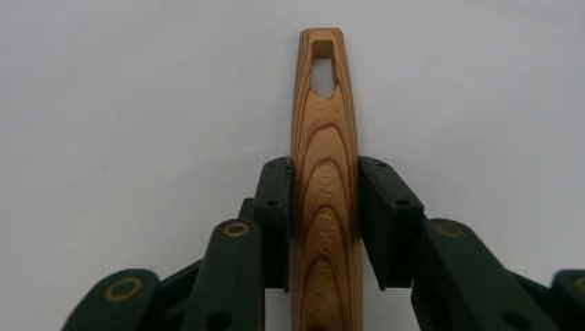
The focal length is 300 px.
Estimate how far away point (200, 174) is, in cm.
11.3
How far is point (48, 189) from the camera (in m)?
0.114
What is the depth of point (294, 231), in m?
0.087
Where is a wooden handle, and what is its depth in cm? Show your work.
Location: (324, 151)
Edge pixels: (294, 179), (358, 179)
Size in pixels = 358 − 294 = 64 px
Real size ≈ 1.9 cm
Depth = focal length × real size ÷ size in pixels = 300 × 1.9 ÷ 64 = 8.9 cm
